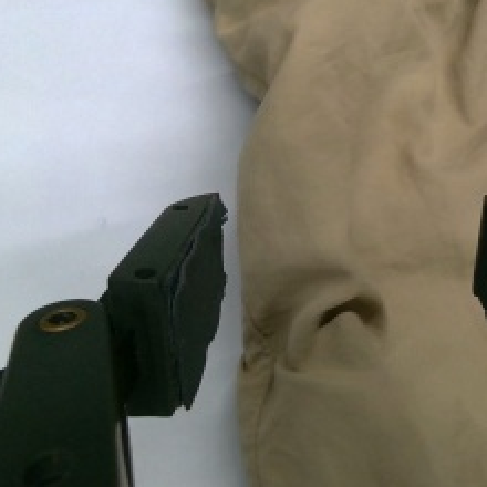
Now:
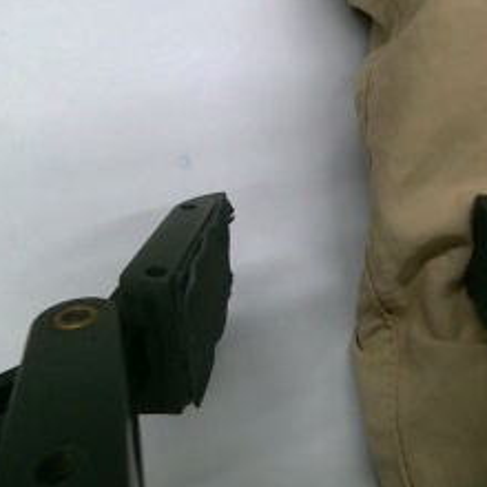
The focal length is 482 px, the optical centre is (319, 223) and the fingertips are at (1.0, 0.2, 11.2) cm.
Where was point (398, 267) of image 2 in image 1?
[265, 300]
